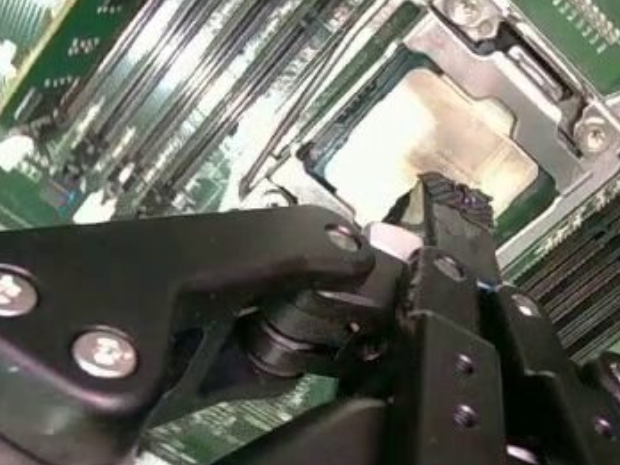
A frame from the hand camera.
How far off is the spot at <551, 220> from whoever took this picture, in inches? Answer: around 7.3 in
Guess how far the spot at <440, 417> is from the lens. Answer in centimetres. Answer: around 7.8 cm
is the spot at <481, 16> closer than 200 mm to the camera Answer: yes
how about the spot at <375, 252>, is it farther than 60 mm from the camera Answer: yes
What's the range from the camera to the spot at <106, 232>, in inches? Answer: around 3.5 in
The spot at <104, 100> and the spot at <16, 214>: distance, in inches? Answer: around 1.8 in
